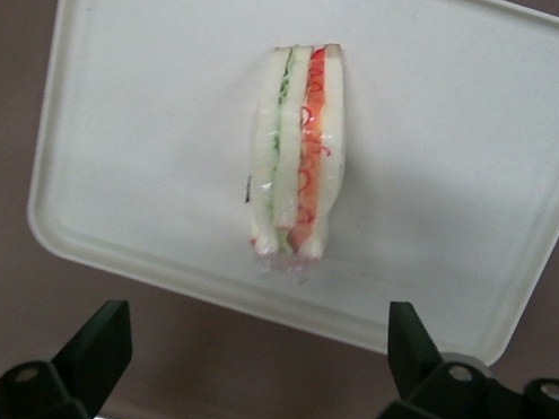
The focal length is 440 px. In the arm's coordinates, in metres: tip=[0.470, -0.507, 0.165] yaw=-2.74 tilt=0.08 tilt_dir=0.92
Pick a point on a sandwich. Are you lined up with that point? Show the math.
Sandwich: pixel (298, 163)
Going straight down, the gripper lands at: (280, 240)
Error right in the image ≈ 0.008 m
Error up in the image ≈ 0.038 m
Image right, in the arm's axes = (cos(yaw), sin(yaw)) = (cos(-2.74), sin(-2.74)) = (-0.920, -0.391)
Image up, in the arm's axes = (-sin(yaw), cos(yaw)) = (0.391, -0.920)
Move = error right × image right + error up × image up = 0.008 × (-0.920, -0.391) + 0.038 × (0.391, -0.920) = (0.007, -0.038) m
New position = tip + move = (0.470, -0.507) + (0.007, -0.038) = (0.477, -0.545) m
Distance to move = √(0.007² + (-0.038)²) = 0.039 m
Lined up (within 0.02 m)? 0.039 ≥ 0.02, so no
